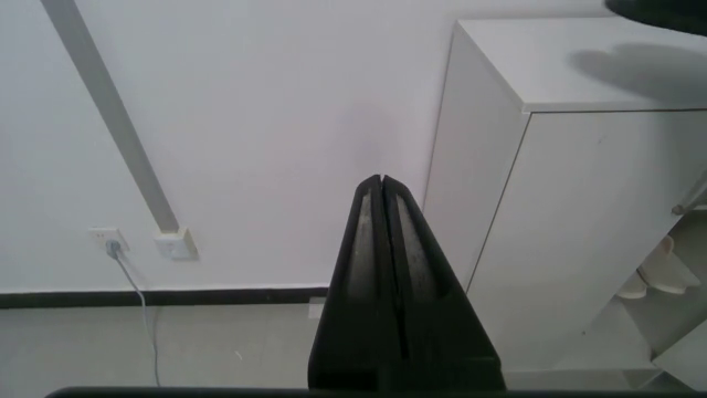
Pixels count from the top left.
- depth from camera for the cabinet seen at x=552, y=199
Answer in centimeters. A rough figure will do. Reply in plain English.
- From the viewpoint of this photo, the cabinet seen at x=552, y=199 is 48 centimeters away.
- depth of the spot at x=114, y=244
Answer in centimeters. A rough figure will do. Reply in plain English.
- From the viewpoint of this photo, the spot at x=114, y=244 is 97 centimeters away.
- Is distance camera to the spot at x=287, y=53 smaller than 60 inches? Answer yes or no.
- Yes.
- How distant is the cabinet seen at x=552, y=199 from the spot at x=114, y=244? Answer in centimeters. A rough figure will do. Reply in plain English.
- In the real scene, the spot at x=114, y=244 and the cabinet seen at x=552, y=199 are separated by 104 centimeters, point to point.
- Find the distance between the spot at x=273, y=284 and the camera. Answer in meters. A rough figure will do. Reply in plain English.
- Seen from the camera, the spot at x=273, y=284 lies at a depth of 1.13 meters.
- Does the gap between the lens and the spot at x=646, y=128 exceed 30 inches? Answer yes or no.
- No.
